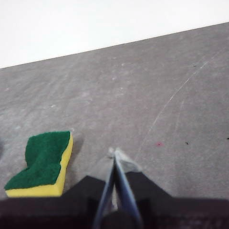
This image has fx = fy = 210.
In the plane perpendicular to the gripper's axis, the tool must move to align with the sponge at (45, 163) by 4 inches left and 3 inches down.
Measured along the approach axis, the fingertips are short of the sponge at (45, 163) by 5 inches.
